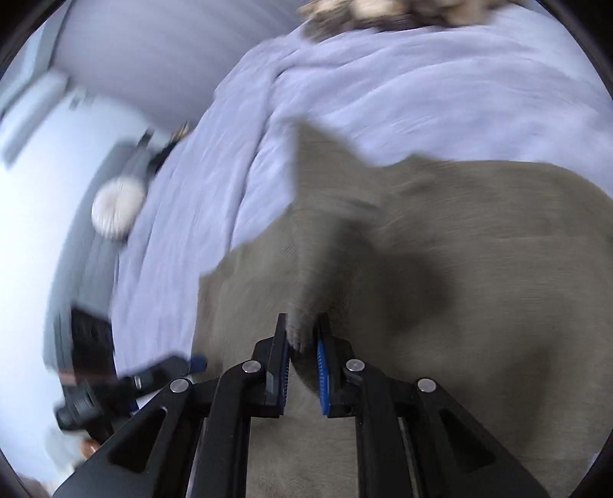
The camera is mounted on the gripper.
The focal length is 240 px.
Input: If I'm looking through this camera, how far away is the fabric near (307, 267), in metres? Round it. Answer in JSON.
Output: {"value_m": 0.13}
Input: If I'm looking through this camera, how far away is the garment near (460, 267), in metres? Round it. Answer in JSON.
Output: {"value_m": 0.11}
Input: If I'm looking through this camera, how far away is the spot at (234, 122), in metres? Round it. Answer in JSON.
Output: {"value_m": 0.51}
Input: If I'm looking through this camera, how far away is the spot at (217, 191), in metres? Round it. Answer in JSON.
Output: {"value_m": 0.41}
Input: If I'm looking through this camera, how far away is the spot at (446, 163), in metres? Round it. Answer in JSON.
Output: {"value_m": 0.14}
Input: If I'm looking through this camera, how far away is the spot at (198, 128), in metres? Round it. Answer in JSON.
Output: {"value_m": 0.84}
